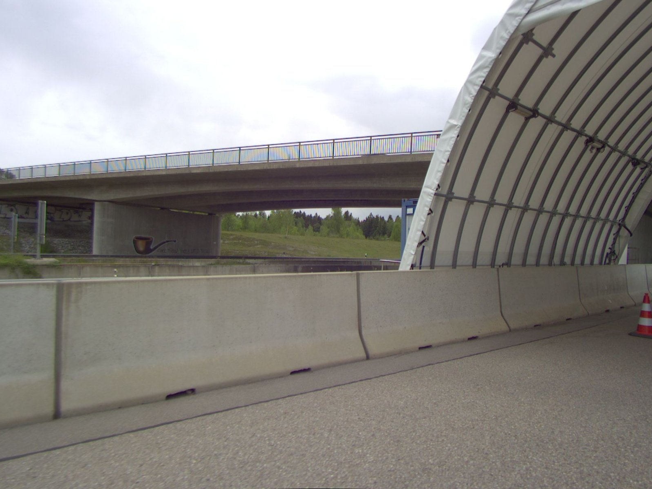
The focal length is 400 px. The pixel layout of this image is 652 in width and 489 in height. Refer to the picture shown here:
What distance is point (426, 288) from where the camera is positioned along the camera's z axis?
6.44 meters

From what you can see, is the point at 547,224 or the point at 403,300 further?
the point at 547,224

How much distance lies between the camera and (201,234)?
45048 mm

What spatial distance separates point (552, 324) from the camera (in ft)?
27.1

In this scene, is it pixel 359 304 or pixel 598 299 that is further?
pixel 598 299

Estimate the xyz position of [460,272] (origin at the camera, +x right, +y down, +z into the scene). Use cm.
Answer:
(233, 46, 698)

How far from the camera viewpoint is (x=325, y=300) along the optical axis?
5253 millimetres

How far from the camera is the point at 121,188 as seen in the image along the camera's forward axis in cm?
3776

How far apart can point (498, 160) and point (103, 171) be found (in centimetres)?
3702

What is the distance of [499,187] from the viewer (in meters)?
8.24

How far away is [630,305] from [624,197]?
3.17m

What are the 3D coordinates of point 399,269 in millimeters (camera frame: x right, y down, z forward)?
(1095, 354, 6008)

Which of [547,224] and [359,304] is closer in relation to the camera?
[359,304]

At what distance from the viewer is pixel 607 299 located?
10790mm

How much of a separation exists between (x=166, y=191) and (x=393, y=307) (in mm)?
33095

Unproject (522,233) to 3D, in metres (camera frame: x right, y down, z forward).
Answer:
(4.63, -0.24, 9.50)

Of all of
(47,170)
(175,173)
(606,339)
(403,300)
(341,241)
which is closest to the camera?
(403,300)

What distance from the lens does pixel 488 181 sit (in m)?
7.94

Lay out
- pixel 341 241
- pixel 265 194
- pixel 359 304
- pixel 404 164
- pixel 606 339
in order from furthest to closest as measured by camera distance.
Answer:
pixel 341 241
pixel 265 194
pixel 404 164
pixel 606 339
pixel 359 304

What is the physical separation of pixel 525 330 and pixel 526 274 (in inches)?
48.5

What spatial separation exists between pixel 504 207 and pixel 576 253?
4766mm

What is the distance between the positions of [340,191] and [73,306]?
29927mm

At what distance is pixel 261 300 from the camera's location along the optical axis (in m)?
4.73
